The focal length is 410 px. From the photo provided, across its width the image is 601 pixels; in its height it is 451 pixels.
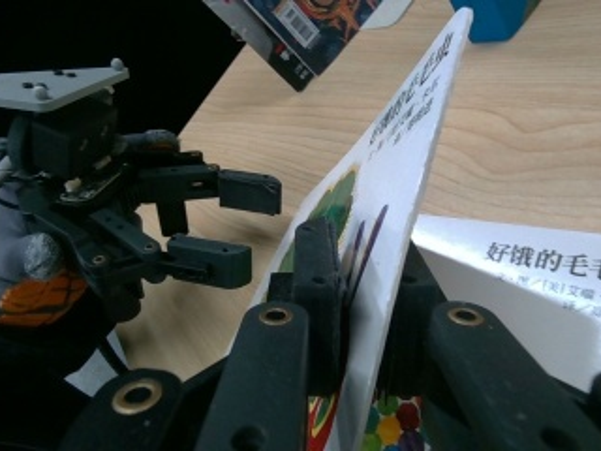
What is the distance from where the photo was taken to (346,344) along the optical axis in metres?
0.085

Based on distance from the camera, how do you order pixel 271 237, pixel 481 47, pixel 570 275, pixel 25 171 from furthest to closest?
pixel 271 237 → pixel 481 47 → pixel 25 171 → pixel 570 275

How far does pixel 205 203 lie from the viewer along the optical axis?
1.265ft

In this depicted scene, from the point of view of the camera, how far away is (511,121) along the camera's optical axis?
0.654 ft

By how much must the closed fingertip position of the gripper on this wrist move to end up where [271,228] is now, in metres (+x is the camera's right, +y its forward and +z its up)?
(-0.033, 0.180, 0.004)

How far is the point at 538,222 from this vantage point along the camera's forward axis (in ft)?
0.541

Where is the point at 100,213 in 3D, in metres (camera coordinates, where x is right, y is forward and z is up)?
(-0.105, 0.217, 0.006)

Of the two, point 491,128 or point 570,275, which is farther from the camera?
point 491,128

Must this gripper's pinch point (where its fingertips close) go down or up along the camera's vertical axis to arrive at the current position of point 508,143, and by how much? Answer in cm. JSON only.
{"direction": "up", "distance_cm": 4.6}

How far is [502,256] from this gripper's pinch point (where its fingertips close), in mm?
91

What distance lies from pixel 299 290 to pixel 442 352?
0.028 m

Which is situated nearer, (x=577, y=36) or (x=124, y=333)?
(x=577, y=36)

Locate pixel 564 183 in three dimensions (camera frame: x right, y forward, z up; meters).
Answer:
(0.110, 0.165, 0.018)

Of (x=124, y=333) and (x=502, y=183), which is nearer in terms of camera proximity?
(x=502, y=183)

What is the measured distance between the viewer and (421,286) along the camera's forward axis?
79mm

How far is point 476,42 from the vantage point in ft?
0.810

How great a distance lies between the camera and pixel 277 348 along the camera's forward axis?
6.3cm

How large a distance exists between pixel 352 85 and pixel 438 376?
0.288 metres

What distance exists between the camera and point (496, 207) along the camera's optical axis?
0.595 feet

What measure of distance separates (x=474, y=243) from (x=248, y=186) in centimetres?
13.4

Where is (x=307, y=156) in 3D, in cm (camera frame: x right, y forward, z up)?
(0.5, 31.1, 5.2)

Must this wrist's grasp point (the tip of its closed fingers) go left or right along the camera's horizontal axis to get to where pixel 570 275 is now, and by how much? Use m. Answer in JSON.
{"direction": "right", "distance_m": 0.087}

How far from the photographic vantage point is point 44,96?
18.6 cm

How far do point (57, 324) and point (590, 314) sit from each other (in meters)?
0.321

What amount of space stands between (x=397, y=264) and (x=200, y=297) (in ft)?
0.861

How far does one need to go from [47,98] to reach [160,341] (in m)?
0.200

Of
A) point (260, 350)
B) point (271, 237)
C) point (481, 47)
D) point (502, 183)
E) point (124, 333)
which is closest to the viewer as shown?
point (260, 350)
